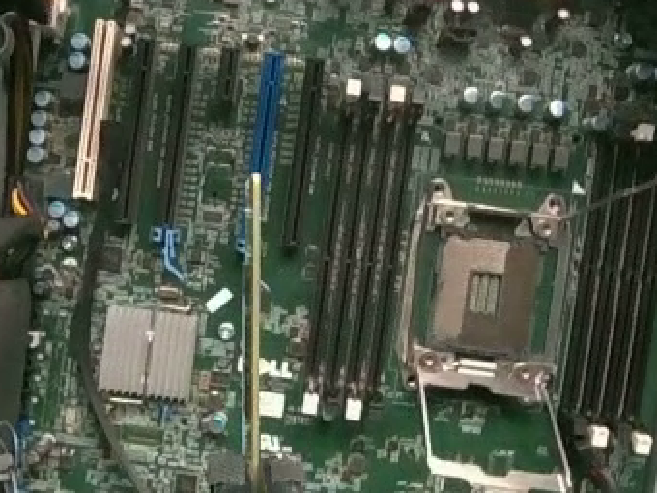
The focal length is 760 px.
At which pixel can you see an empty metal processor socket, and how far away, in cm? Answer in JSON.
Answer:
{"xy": [489, 296], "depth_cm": 38.3}

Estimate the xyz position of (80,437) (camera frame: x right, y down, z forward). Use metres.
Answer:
(-0.123, 0.095, 0.365)

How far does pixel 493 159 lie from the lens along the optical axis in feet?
1.239

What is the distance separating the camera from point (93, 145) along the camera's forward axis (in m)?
0.347

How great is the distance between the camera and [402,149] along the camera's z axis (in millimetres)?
376

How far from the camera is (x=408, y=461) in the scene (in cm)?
38.3

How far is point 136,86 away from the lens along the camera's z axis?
357 millimetres

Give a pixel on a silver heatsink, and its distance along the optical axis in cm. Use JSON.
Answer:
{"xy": [149, 352], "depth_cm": 36.2}

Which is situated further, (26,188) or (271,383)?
(271,383)

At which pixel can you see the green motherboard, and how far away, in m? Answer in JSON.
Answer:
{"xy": [370, 350], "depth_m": 0.376}

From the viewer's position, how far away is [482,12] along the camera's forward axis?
381 millimetres

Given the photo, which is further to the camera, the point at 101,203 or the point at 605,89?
the point at 605,89

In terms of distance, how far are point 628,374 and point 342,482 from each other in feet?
0.484

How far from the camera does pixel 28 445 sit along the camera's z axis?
0.361 meters

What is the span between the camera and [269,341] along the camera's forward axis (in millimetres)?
374

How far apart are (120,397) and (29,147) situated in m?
0.130

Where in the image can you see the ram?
[257,331]

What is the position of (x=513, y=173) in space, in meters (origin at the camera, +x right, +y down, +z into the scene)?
(0.087, -0.036, 0.385)

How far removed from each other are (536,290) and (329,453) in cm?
12.8

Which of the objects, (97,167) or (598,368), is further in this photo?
(598,368)

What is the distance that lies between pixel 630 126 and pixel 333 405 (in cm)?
19.1
